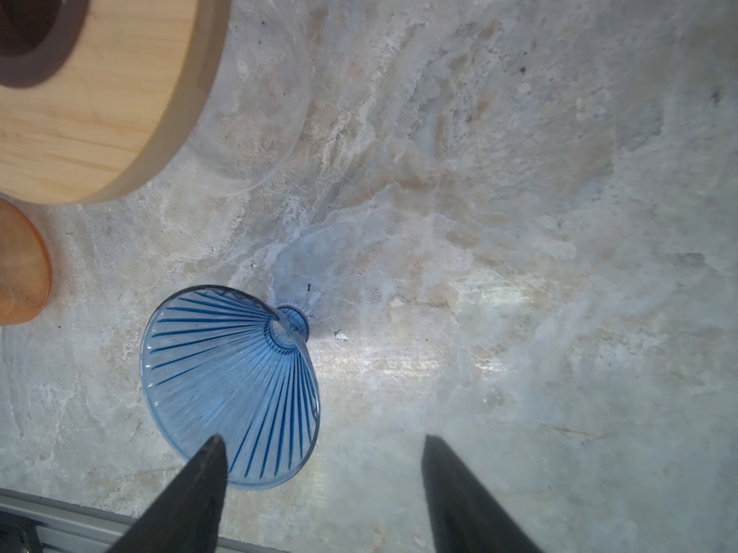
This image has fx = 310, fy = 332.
- Determine whether the point at 251,280 is located at a distance greater than 8 cm from the camera. True or false?
- true
- Going by depth from the camera, is the point at 595,373 the nearer one relative to the point at 329,513? True or false?
- true
- The point at 275,213 or the point at 130,434: which one is nearer the camera?
- the point at 275,213
- Distance of the point at 420,508 from the lens?
- 22.6 cm
- How far away does the point at 293,71 sit from the point where this was shot?
- 17.7 cm
